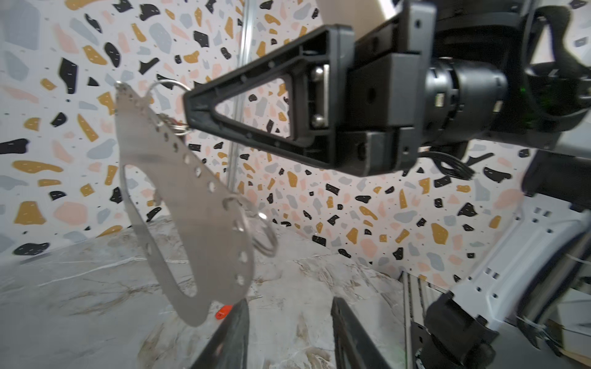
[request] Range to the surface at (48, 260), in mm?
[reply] 424 mm
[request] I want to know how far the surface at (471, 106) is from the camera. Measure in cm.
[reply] 13.2 cm
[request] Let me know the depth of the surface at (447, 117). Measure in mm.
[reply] 131 mm
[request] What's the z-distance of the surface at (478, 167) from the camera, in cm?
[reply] 55.9 cm
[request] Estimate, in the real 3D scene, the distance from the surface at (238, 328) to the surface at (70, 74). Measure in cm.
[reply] 61.3 cm
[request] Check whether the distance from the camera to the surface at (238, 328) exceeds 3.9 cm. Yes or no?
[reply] Yes
